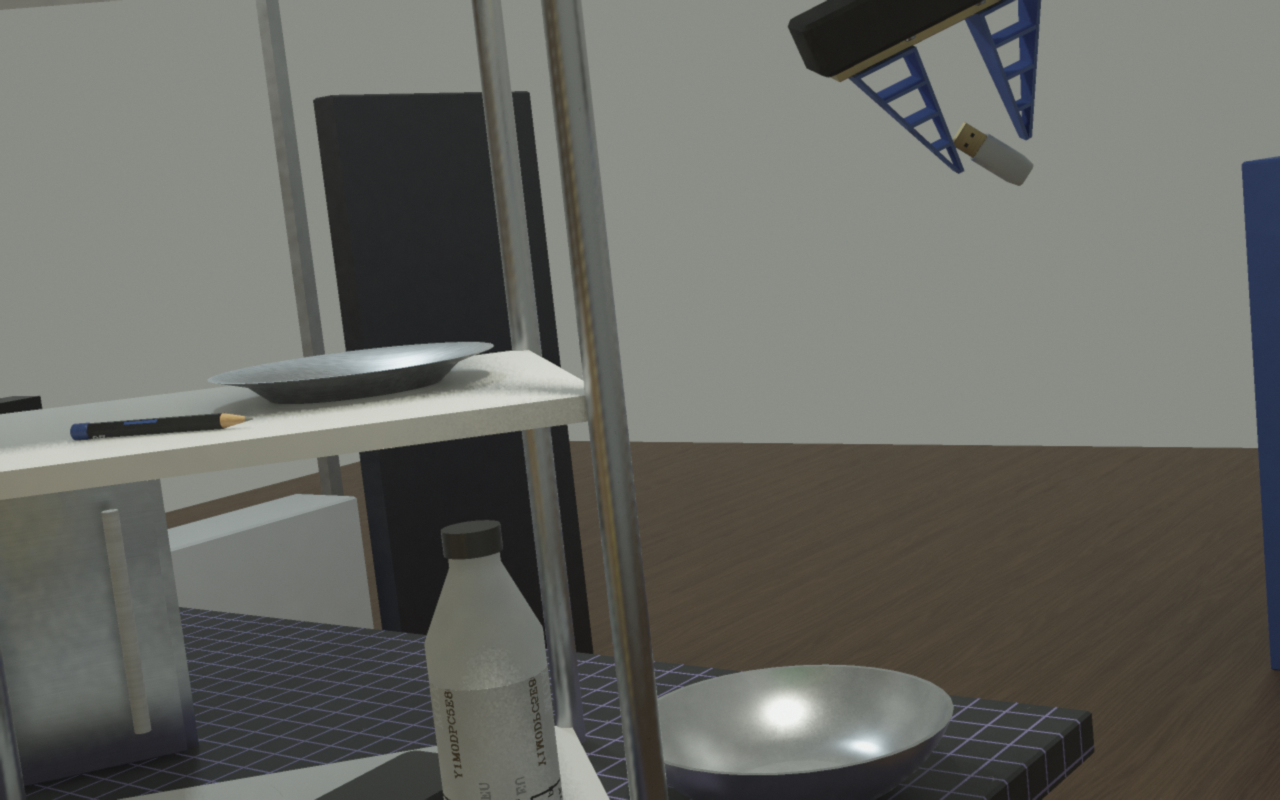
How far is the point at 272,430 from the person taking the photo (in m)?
0.747

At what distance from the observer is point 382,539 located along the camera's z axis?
2.971m

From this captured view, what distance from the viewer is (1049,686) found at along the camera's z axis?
2.973m

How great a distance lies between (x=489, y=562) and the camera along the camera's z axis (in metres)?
0.796

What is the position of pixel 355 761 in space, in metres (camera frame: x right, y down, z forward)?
(-0.184, 0.234, 1.035)

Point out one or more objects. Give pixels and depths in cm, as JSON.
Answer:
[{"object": "bottle", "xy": [489, 678], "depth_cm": 78.3}, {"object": "plug", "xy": [993, 154], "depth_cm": 73.9}]

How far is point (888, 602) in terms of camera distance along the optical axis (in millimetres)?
3669

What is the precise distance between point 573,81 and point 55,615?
0.590 meters

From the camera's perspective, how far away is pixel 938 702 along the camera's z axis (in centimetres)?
93.8

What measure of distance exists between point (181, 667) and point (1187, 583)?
9.460ft

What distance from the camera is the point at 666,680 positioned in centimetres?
117.8

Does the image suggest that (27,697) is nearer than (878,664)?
Yes

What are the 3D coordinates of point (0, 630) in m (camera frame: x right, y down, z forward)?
(-0.429, 0.155, 1.074)

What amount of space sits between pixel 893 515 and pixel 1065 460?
33.26 inches

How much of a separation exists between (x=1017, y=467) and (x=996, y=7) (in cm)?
452.2

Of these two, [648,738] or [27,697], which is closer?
[648,738]

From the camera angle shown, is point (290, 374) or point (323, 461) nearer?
point (290, 374)

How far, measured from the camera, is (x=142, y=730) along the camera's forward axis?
1079 millimetres
